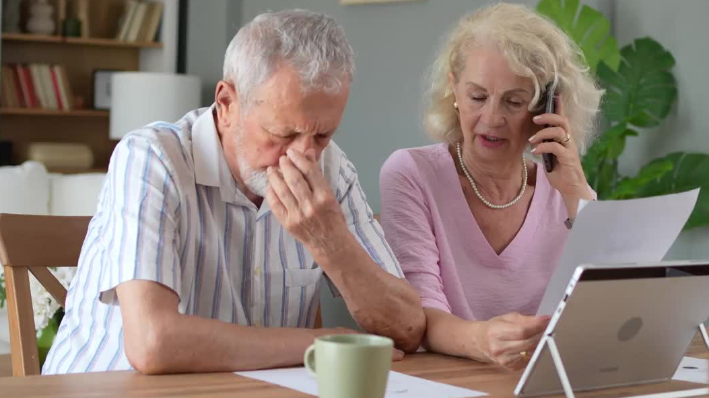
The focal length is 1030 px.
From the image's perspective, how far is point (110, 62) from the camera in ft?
21.1

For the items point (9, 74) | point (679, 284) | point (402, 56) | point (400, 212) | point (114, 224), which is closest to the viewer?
point (679, 284)

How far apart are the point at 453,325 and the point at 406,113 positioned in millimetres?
3359

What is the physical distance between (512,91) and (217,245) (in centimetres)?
75

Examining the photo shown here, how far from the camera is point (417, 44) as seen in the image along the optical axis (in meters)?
4.88

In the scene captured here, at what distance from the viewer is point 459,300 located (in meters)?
2.04

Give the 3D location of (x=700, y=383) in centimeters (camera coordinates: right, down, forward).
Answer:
(48, 26, 142)

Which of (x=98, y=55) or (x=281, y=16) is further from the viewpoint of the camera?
(x=98, y=55)

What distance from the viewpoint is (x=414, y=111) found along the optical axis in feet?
16.0

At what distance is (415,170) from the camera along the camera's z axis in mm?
2130

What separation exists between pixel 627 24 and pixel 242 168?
261 centimetres

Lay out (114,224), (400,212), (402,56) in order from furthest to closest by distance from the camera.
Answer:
(402,56)
(400,212)
(114,224)

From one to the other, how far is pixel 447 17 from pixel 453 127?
2524mm

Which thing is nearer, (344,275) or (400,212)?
(344,275)

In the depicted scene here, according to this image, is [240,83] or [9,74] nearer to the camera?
[240,83]

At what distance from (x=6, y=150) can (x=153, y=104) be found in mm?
981

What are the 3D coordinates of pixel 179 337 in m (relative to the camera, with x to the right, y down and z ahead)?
(-0.24, 0.19, 1.41)

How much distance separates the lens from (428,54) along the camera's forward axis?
4812 mm

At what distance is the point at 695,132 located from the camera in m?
3.69

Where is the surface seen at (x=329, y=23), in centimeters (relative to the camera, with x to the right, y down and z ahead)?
(-4, -28, 164)

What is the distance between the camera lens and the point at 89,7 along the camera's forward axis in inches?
246

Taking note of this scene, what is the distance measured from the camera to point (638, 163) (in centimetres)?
386

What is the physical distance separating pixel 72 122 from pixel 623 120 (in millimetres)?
3836
